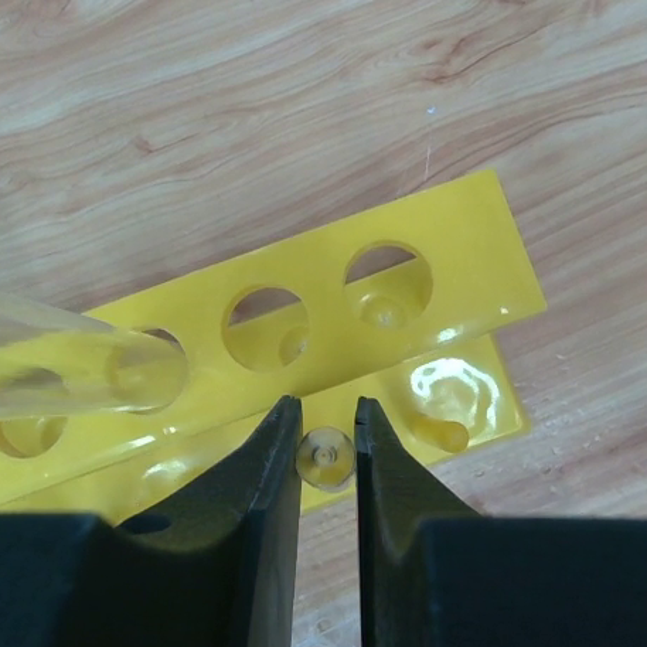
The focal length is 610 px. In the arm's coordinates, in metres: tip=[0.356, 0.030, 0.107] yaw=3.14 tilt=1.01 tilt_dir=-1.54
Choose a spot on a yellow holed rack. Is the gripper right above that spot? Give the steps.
Yellow holed rack: at (327, 319)
Going straight down, the gripper lands at: (352, 417)
Offset right in the image ≈ -0.001 m
Offset up in the image ≈ 0.025 m
Image right, in the arm's axes = (cos(yaw), sin(yaw)) = (cos(3.14), sin(3.14)) = (-1.000, 0.002)
Image up, in the arm's axes = (-sin(yaw), cos(yaw)) = (-0.002, -1.000)
Move = offset right · image right + offset up · image up = -0.001 · (-1.000, 0.002) + 0.025 · (-0.002, -1.000) = (0.001, -0.025) m
Goal = tip + move = (0.356, 0.030) + (0.001, -0.025) = (0.357, 0.005) m
Distance to move = √(0.001² + (-0.025)²) = 0.025 m
Lined up (within 0.02 m)? 0.025 ≥ 0.02, so no
